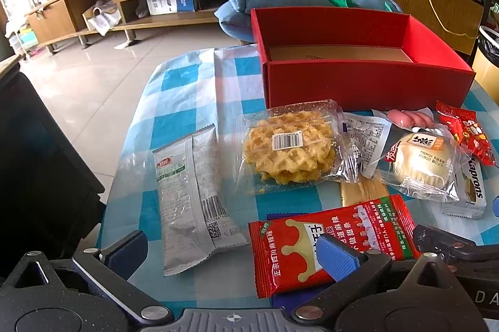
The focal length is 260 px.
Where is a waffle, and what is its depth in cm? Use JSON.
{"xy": [305, 163], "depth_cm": 21.0}
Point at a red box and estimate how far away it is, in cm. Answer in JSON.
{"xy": [363, 62], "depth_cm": 22.3}
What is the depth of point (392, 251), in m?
0.166
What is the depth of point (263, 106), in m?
0.295
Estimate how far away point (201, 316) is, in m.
0.059
